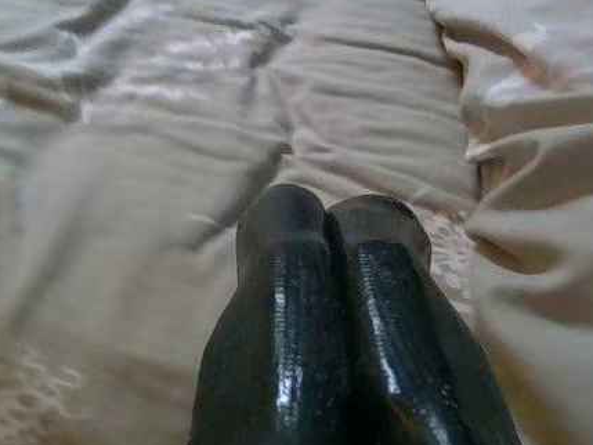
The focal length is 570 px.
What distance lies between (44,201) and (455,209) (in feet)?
0.756

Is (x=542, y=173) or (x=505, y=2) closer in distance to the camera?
(x=542, y=173)

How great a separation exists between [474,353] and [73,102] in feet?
1.133

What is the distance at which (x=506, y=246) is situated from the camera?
0.243m

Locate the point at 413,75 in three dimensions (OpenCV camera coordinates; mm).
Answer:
(83, -105, 394)

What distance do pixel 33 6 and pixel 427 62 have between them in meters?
0.300

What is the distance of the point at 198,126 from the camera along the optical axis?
13.89 inches

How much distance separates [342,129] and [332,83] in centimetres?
4.6

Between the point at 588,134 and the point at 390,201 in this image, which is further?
the point at 588,134

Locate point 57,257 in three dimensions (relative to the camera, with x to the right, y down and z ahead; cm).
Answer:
(-12.3, 1.8, 28.6)

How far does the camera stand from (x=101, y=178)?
0.319 meters

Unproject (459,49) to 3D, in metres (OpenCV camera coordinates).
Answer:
(0.106, -0.113, 0.360)

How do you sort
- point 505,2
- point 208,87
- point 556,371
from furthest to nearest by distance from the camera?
point 208,87 → point 505,2 → point 556,371

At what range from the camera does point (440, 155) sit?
0.346 metres

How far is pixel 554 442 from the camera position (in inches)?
7.26

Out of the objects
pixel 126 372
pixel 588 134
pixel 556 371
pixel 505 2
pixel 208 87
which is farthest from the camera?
pixel 208 87

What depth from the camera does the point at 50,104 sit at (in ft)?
1.153

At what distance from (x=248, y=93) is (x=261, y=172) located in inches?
2.79

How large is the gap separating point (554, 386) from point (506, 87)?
160 mm

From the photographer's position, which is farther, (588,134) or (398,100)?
(398,100)

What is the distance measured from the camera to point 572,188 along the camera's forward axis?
0.227 m

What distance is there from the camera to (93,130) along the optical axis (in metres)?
0.342

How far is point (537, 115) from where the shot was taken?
0.854 ft
